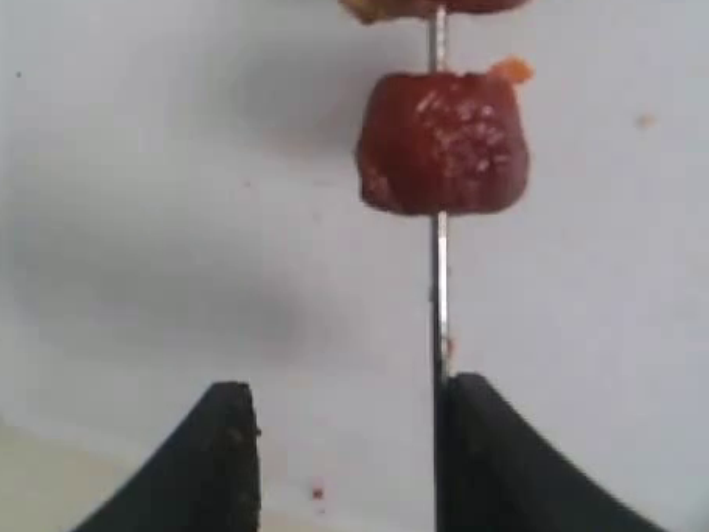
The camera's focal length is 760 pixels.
Input: What depth does the camera see the spot at pixel <405, 459> at?
Output: Around 15.6 centimeters
Input: What depth does the camera see the spot at pixel <554, 395> at?
Output: Around 14.1 centimeters
Input: What depth does the camera see the spot at pixel <249, 526> at?
Output: Around 11.2 centimeters
